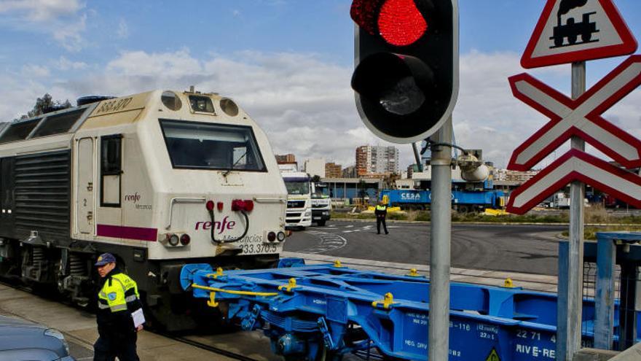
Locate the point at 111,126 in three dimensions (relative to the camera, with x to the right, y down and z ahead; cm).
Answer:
(-310, -80, 955)

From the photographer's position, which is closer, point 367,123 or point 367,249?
point 367,123

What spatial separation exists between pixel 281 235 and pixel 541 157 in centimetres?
640

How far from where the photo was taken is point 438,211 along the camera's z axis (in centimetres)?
294

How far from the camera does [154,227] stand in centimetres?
850

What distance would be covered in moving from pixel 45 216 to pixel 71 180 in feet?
4.50

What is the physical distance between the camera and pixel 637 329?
207 inches

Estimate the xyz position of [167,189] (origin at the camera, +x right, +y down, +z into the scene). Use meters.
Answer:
(-2.03, 0.12, 8.55)

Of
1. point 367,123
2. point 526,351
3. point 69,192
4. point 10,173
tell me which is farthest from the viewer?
point 10,173

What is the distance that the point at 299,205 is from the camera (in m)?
31.7

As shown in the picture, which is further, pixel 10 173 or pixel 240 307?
pixel 10 173

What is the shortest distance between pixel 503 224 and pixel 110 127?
33.0 meters

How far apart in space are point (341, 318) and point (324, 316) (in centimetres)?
31

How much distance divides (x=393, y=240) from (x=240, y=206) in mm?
17576

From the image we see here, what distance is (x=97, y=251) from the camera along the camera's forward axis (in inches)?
383

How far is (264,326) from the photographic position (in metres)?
7.65

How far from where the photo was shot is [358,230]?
32500 millimetres

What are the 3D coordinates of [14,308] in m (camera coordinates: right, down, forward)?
(-5.45, 2.27, 11.45)

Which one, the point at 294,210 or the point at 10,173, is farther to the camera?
the point at 294,210

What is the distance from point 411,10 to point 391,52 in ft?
0.77

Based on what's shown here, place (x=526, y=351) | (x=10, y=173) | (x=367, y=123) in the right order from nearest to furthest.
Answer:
(x=367, y=123) < (x=526, y=351) < (x=10, y=173)

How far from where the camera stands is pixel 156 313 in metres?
8.98

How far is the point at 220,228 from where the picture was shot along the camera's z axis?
9.09 meters
